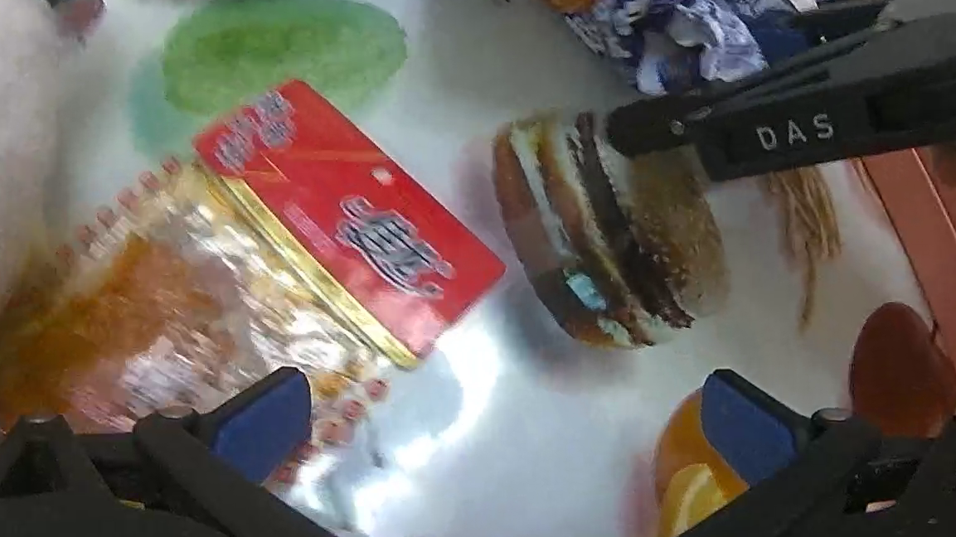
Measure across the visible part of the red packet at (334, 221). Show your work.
Physical span ≈ 4.6 cm
Edges: (293, 266), (392, 160)
Span in pixels = sqrt((392 - 293)^2 + (266 - 160)^2) = 145 px
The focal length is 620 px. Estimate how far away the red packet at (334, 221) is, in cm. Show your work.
Distance = focal length * physical span / span in pixels = 620 * 4.6 / 145 = 19.7 cm
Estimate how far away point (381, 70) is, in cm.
22.0
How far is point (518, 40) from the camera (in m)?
0.247
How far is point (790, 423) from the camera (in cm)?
10.2
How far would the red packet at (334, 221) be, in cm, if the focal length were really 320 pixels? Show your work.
Distance = focal length * physical span / span in pixels = 320 * 4.6 / 145 = 10.2 cm
